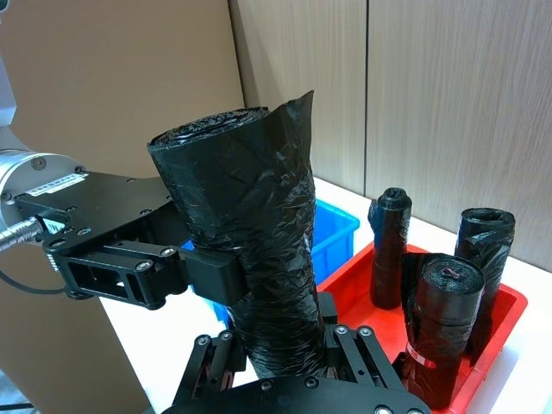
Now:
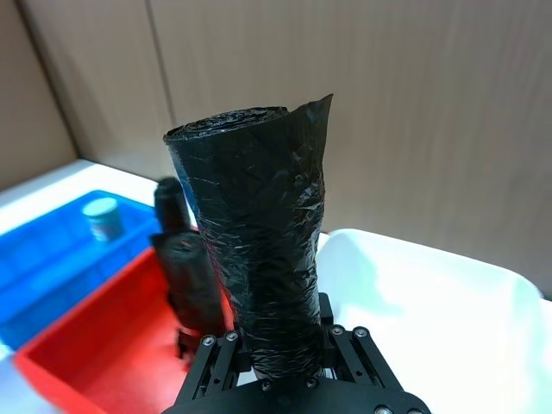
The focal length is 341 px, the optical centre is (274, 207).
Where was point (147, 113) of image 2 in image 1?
[336, 115]
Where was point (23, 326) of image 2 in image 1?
hidden
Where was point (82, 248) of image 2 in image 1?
hidden
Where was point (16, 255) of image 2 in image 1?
hidden
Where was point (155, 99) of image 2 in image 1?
[350, 102]
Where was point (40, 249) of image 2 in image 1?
hidden
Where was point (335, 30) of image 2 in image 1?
out of view
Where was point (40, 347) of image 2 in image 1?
hidden
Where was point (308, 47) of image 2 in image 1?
out of view
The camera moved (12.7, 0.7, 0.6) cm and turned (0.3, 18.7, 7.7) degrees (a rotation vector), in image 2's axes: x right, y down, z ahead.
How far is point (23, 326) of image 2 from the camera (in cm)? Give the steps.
Match in image 1: hidden, so can't triangulate
Depth ≈ 36.7 cm
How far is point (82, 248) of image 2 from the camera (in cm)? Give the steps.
Match in image 1: hidden, so can't triangulate
Depth ≈ 55.9 cm
